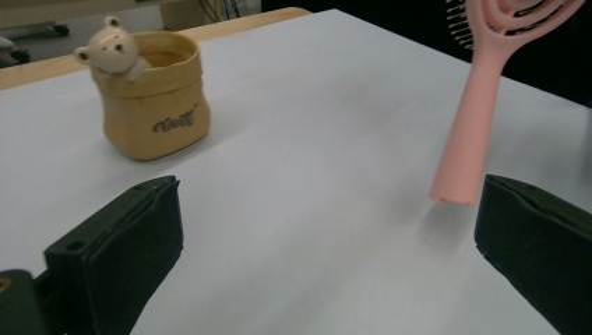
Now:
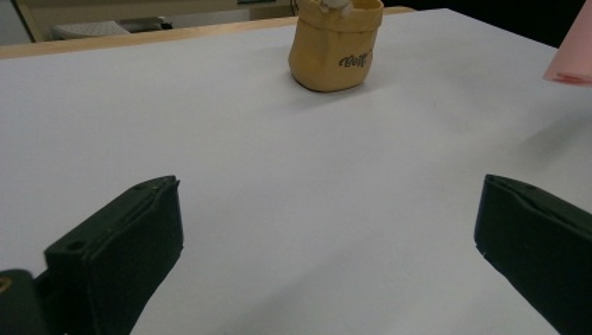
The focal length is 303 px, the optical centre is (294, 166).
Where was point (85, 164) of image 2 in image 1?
out of view
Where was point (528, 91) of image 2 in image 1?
[398, 112]
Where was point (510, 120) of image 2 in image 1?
[370, 160]
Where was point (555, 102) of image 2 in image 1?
[422, 123]
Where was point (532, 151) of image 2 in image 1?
[385, 203]
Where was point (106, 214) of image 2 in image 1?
on the gripper
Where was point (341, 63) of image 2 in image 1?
[156, 129]
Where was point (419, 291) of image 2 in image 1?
out of view
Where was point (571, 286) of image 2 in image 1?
on the gripper
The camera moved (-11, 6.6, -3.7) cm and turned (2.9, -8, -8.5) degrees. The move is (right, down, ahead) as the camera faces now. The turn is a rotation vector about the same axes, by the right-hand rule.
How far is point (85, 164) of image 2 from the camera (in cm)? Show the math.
In image 1: out of view, so can't triangulate
Estimated depth ≈ 19.8 cm
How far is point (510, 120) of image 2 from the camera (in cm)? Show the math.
In image 1: (370, 160)
Lens distortion: small
Corrected for the turn = (370, 160) rotated by (-2.9, 8, 8.5) degrees = (416, 190)
Disparity in x = 416 − 510 = -94 px
Pixels from centre = 416 − 294 = 122 px
Depth = (focal length × move right − pixels from centre × move ahead) / disparity = (303 × (-11) − 122 × (-3.7)) / (-94) = (-3333 − (-451.4)) / (-94) = -2881.6 / (-94) = 30.7 cm
